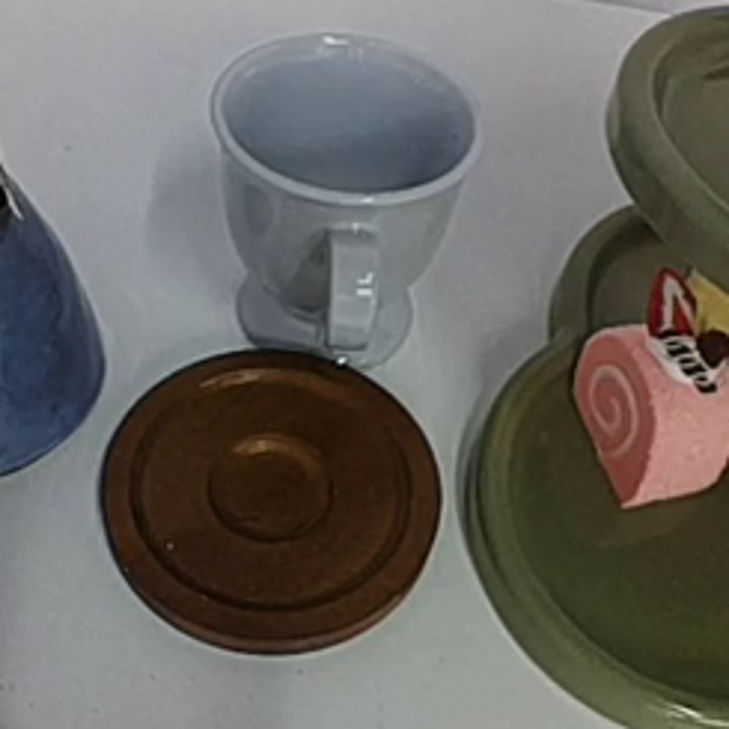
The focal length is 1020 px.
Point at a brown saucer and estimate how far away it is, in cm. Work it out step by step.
Location: (272, 486)
Edges: (105, 502), (438, 502)
Apparent span = 438 - 105 = 333 px
Physical span ≈ 10.7 cm
Distance from the camera = focal length × physical span / apparent span = 1020 × 10.7 / 333 = 32.8 cm
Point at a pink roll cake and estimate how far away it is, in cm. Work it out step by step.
Location: (656, 406)
Edges: (638, 328), (680, 495)
Apparent span = √((680 - 638)² + (495 - 328)²) = 172 px
Physical span ≈ 5.8 cm
Distance from the camera = focal length × physical span / apparent span = 1020 × 5.8 / 172 = 34.4 cm
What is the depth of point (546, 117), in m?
0.48
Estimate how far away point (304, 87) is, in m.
0.33
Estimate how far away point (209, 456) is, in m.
0.33
